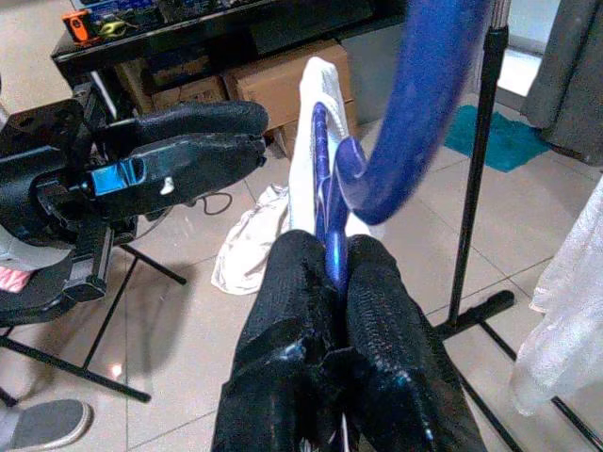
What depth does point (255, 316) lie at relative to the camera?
0.066 metres

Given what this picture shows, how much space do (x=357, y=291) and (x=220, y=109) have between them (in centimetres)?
12.4

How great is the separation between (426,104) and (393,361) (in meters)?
0.038

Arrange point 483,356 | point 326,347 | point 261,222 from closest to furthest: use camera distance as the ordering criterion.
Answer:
point 326,347
point 483,356
point 261,222

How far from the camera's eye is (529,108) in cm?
129.5

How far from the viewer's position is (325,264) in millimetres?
78

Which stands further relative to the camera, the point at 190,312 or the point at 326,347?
the point at 190,312

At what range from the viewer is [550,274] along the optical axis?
0.538 meters

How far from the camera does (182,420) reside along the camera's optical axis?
910 millimetres

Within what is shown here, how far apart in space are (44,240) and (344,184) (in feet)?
0.479

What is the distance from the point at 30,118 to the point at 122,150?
0.036 m

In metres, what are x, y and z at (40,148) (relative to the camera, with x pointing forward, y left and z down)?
(0.134, 0.093, -0.026)

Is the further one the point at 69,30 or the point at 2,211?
the point at 69,30

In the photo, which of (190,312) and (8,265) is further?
(190,312)

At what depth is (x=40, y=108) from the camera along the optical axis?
0.158 meters

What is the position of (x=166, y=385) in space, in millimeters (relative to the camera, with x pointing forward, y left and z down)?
(989, 351, 432)

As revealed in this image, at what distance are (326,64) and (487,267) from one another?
39.25 inches

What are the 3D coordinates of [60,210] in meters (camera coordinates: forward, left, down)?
(0.153, 0.098, -0.005)

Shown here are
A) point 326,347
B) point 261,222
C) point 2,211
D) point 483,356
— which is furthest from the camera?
point 261,222

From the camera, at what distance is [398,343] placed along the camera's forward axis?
0.060 m

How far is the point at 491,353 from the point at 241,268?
0.708 m

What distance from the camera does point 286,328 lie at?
61 mm

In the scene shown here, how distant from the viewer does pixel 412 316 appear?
6.6 cm
